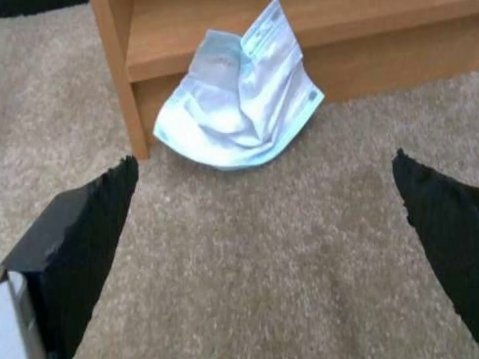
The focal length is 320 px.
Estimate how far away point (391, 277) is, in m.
0.215
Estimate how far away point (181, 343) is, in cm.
20.0
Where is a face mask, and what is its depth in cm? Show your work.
Pixel: (247, 95)
Opposite edges: (155, 136), (302, 65)
Apparent size = sqrt((302 - 155)**2 + (136 - 65)**2) = 163 px
True size ~ 13.4 cm
Distance from the camera = focal length * true size / apparent size = 320 * 13.4 / 163 = 26.3 cm
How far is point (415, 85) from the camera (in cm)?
33.2
